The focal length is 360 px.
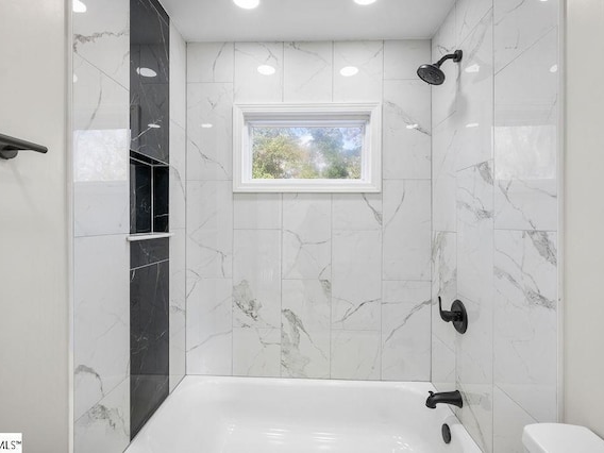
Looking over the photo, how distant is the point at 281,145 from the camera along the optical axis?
7.59ft

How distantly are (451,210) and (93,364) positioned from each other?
5.54ft

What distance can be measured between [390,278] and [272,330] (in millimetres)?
781

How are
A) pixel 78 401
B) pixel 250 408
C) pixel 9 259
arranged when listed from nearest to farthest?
pixel 9 259
pixel 78 401
pixel 250 408

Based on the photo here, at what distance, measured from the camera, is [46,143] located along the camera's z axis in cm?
101

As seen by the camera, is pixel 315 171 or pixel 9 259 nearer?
pixel 9 259

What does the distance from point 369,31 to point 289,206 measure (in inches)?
43.4

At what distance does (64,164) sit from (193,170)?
43.8 inches

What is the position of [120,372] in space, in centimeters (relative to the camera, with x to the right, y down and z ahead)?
(-72, 58, 142)

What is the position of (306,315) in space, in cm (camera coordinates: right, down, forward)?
(3, 54, 217)

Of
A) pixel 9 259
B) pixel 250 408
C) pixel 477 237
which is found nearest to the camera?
pixel 9 259

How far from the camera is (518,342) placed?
1.22 m

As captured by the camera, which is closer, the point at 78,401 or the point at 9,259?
the point at 9,259

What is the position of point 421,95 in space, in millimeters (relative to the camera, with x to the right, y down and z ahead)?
(709, -779, 2125)

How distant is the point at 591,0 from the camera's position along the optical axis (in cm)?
90

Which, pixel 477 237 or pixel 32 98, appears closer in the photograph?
pixel 32 98

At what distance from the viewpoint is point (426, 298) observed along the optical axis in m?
2.14

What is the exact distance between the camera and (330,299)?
216 cm

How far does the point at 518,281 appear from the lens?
1.22 metres

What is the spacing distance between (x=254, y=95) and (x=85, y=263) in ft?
4.67

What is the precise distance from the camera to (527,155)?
1.16 m

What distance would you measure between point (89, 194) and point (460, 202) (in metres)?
1.55

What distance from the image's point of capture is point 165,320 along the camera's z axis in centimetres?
191
